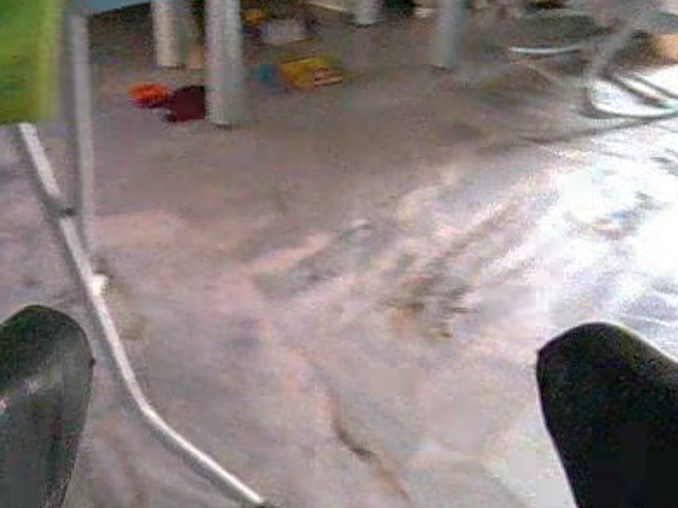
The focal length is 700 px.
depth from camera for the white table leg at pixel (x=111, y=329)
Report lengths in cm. About 80.3 centimetres.
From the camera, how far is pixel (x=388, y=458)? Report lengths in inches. About 37.7 inches.
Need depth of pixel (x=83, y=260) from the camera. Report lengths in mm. About 784 millimetres.
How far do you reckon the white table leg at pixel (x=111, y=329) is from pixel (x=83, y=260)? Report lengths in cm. About 8.8 centimetres.
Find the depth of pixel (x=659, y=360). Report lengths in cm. About 8.6 centimetres.
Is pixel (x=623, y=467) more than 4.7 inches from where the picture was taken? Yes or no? No.
